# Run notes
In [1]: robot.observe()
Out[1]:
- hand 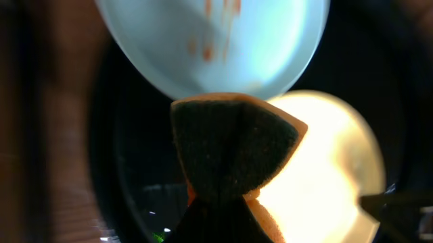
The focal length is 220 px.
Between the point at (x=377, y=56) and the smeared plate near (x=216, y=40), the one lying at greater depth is the point at (x=377, y=56).
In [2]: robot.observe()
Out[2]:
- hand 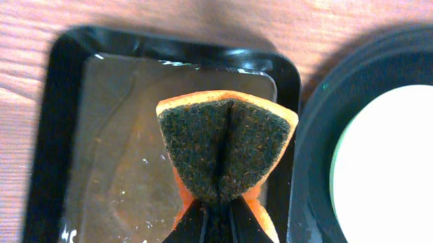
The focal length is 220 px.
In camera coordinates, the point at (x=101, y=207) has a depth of 183 millimetres.
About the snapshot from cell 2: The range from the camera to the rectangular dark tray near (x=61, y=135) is 168 millimetres.
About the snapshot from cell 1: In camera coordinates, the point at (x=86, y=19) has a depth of 163 millimetres.
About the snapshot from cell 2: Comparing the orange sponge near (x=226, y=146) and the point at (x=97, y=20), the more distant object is the point at (x=97, y=20).
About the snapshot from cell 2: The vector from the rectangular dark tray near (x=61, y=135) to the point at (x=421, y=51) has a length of 343 millimetres.
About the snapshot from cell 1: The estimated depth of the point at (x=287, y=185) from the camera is 208 millimetres.
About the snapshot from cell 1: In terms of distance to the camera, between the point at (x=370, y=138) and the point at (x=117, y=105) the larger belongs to the point at (x=370, y=138).
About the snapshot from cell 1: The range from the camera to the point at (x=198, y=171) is 83 millimetres.
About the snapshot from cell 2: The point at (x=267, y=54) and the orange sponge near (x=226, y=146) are 114 millimetres apart.
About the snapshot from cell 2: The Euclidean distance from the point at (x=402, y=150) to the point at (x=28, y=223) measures 317 millimetres.
